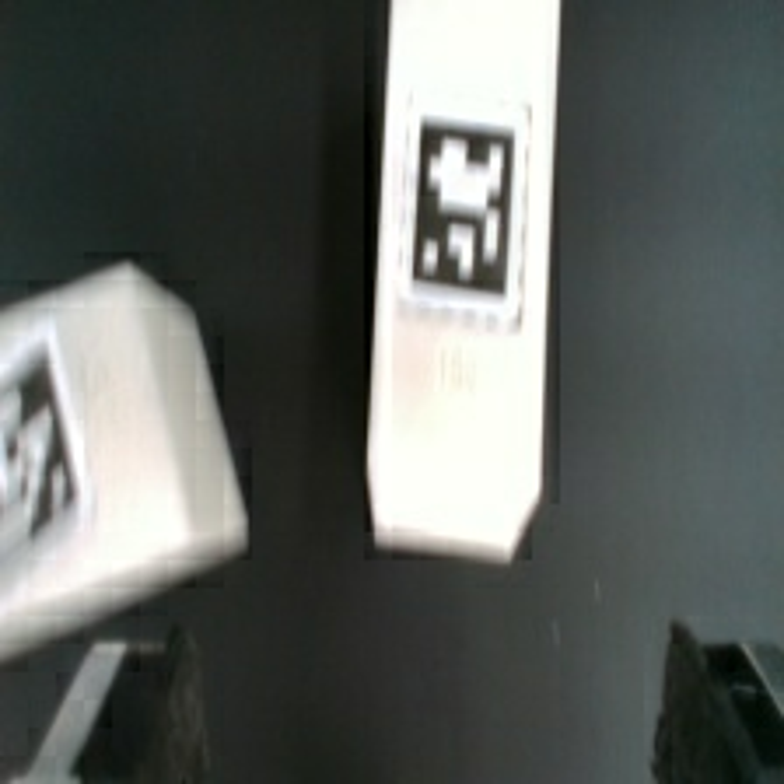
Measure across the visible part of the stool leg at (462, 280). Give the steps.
Real span: about 3.6 cm
Opposite edges: (375, 278), (546, 282)
Apparent span = sqrt((546 - 375)^2 + (282 - 278)^2) = 171 px
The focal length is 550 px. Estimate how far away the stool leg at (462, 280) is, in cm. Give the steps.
Depth = focal length * real span / apparent span = 550 * 3.6 / 171 = 11.6 cm
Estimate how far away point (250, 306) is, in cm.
15.3
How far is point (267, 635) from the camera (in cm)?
14.8
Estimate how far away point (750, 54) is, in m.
0.15
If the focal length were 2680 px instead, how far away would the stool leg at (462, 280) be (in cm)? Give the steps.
Depth = focal length * real span / apparent span = 2680 * 3.6 / 171 = 56.4 cm
